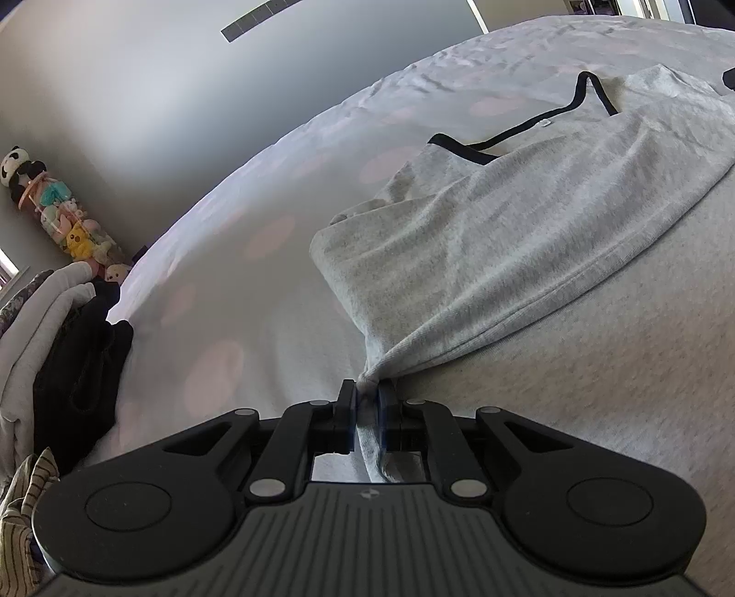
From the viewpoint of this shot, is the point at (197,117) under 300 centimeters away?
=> Yes
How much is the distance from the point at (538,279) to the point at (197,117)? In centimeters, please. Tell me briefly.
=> Estimated: 183.1 centimeters.
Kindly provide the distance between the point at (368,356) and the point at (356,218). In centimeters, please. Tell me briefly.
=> Approximately 12.3 centimeters.
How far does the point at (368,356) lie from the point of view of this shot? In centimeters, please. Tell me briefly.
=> Roughly 16.5 centimeters from the viewpoint.
